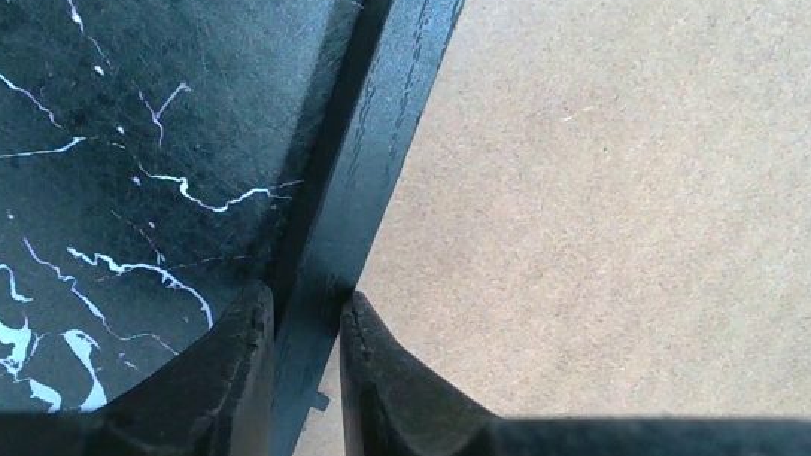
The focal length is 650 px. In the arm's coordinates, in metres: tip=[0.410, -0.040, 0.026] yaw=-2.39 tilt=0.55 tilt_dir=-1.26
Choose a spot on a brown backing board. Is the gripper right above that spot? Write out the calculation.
Brown backing board: at (710, 188)
Where the gripper would land: (303, 293)
Gap right in the image: about 0.115 m
Gap up in the image: about 0.016 m
Image right, in the arm's axes = (cos(yaw), sin(yaw)) = (cos(-2.39), sin(-2.39)) = (-0.731, -0.683)
Image up, in the arm's axes = (-sin(yaw), cos(yaw)) = (0.683, -0.731)
Move = gap right * image right + gap up * image up = 0.115 * (-0.731, -0.683) + 0.016 * (0.683, -0.731) = (-0.073, -0.090) m
Goal = tip + move = (0.410, -0.040) + (-0.073, -0.090) = (0.337, -0.130) m
Distance to move = sqrt((-0.073)^2 + (-0.090)^2) = 0.116 m
Lined up (within 0.02 m)? 0.116 >= 0.02, so no
